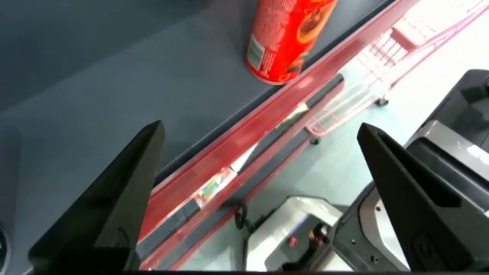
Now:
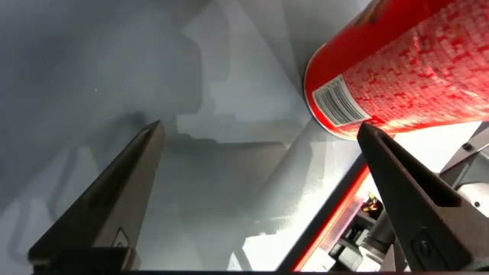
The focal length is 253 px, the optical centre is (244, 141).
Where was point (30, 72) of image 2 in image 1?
[120, 12]
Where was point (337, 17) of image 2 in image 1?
hidden
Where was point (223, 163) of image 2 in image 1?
[206, 65]
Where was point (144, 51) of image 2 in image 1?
[177, 14]
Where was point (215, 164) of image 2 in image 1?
[202, 65]
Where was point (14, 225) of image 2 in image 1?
[91, 70]
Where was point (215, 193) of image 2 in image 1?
[199, 77]
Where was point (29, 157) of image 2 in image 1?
[108, 44]
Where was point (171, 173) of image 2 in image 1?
[177, 64]
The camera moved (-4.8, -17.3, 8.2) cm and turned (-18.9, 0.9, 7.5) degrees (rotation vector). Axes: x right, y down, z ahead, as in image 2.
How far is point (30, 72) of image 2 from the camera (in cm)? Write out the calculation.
In image 1: (120, 12)
Lens distortion: small
With the camera's turn undone = (120, 12) rotated by (18.9, -0.9, -7.5) degrees = (55, -97)
Shift in y = -97 - 72 = -169 px
Pixels from centre = -97 - 141 = -238 px
Depth = (focal length * move down - pixels from centre * move ahead) / shift = (253 * (-17.3) - (-238) * 8.2) / (-169) = (-4376.9 - (-1951.6)) / (-169) = -2425.3 / (-169) = 14.4 cm
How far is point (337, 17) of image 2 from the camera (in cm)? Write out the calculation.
In image 1: hidden, so can't triangulate
Depth by eye ~ 16.8 cm
